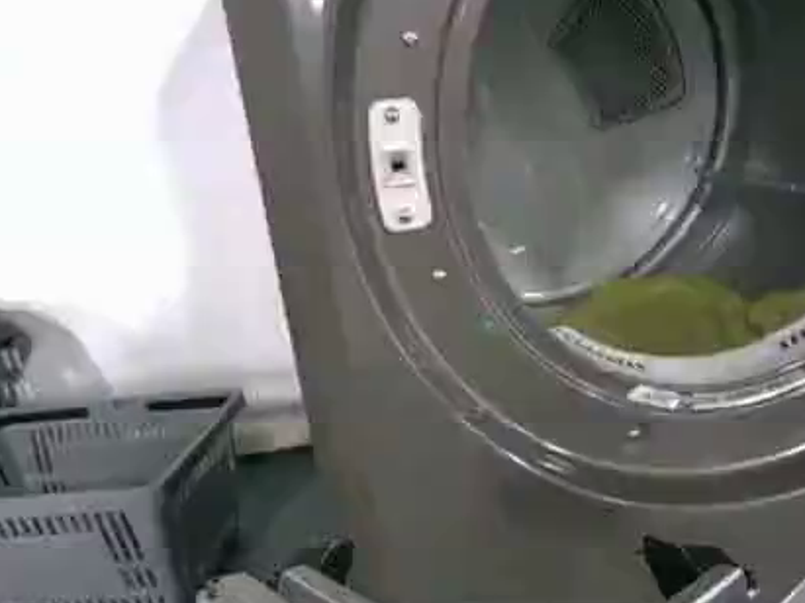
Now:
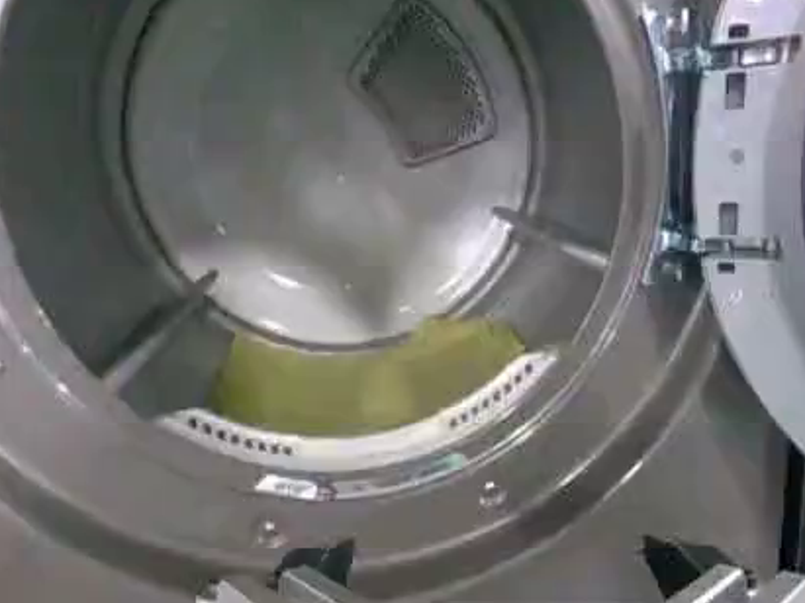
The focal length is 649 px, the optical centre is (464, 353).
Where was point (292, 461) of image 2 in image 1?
[647, 375]
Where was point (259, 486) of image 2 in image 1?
[630, 395]
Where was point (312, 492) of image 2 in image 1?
[674, 402]
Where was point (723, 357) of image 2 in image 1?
out of view
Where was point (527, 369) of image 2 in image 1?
out of view
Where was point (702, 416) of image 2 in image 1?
out of view
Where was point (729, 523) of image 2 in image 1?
out of view
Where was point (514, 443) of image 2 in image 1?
out of view
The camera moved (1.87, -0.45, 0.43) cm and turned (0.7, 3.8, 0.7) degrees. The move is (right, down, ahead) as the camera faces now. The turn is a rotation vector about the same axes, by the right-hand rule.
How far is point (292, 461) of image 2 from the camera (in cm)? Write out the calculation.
In image 1: (647, 375)
Lens distortion: small
With the camera's turn undone = (647, 375) rotated by (-0.7, -3.8, -0.7) degrees = (602, 381)
Shift in x = 602 − 292 = 310 px
Pixels from centre = 602 − 464 = 138 px
Depth = (focal length × move right − pixels from centre × move ahead) / shift = (649 × 1.87 − 138 × 0.43) / 310 = (1213.63 − 59.34) / 310 = 1154.29 / 310 = 3.7 cm
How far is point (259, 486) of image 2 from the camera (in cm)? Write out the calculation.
In image 1: (630, 395)
Lens distortion: small
With the camera's turn undone = (630, 395) rotated by (-0.7, -3.8, -0.7) degrees = (585, 401)
Shift in x = 585 − 259 = 326 px
Pixels from centre = 585 − 464 = 121 px
Depth = (focal length × move right − pixels from centre × move ahead) / shift = (649 × 1.87 − 121 × 0.43) / 326 = (1213.63 − 52.03) / 326 = 1161.6 / 326 = 3.6 cm
